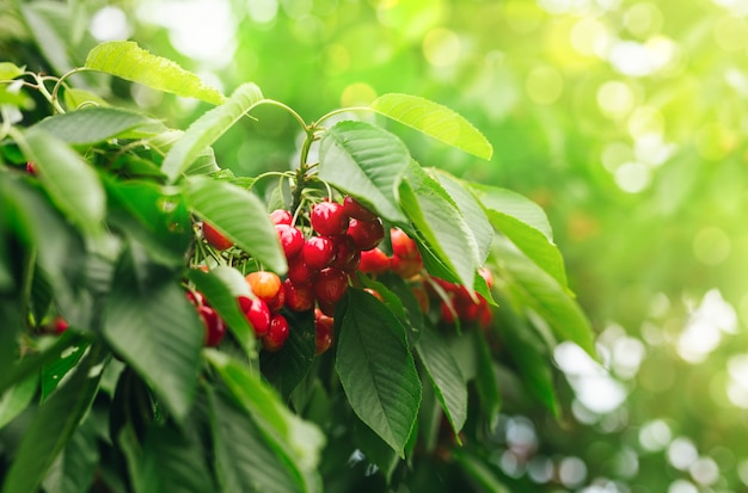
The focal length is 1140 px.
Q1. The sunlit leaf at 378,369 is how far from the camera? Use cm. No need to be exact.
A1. 62 cm.

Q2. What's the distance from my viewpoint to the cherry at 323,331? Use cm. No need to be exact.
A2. 68 cm.

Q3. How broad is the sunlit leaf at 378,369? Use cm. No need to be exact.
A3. 4 cm.

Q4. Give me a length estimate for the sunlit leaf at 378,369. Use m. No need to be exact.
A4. 0.09 m.

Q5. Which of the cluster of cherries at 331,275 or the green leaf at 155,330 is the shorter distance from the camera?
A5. The green leaf.

